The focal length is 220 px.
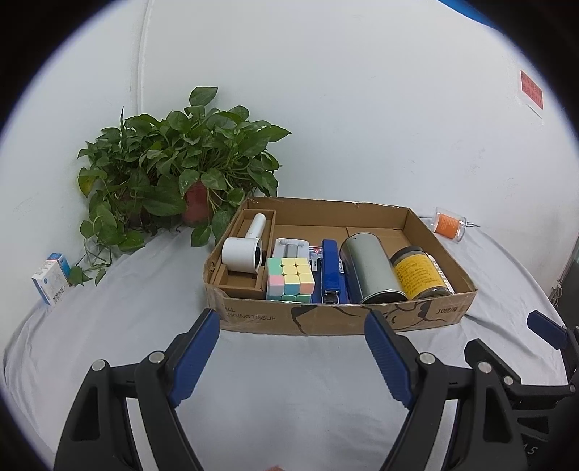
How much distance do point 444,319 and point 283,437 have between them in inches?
12.34

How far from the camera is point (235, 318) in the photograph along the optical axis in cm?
31.8

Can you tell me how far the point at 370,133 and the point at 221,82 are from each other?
48.4cm

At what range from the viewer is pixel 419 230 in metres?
0.502

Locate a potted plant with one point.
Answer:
[173, 170]

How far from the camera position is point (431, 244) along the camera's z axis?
1.444ft

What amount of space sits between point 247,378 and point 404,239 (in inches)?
20.08

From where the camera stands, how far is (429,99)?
0.474 m

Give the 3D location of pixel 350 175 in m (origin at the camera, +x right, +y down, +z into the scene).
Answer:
(0.189, -0.221, 0.648)

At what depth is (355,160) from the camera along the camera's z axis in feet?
2.036

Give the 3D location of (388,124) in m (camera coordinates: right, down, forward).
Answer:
(0.295, -0.367, 0.547)

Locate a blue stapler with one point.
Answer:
(330,275)

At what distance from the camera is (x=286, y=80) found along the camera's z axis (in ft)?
1.693

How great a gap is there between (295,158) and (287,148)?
0.041 m

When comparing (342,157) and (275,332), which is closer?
(275,332)

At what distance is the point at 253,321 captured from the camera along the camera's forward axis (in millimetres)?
318

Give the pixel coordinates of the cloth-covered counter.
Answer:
(119, 326)

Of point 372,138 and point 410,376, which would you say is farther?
point 372,138

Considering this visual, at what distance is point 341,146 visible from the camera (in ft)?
1.987

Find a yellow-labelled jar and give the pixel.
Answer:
(420,273)

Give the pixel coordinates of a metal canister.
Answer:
(370,270)

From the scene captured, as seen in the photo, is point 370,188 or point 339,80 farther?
point 370,188

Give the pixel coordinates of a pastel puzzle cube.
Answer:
[289, 279]
